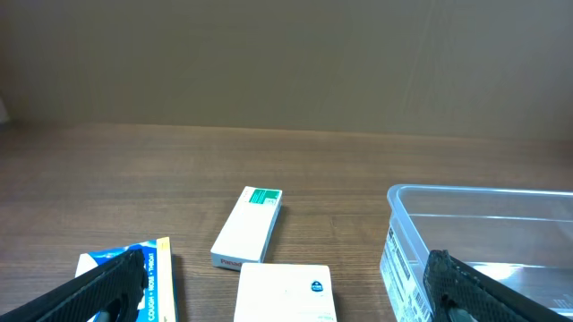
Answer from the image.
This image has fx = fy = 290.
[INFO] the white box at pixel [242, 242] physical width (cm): 5
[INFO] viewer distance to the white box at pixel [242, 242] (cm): 30
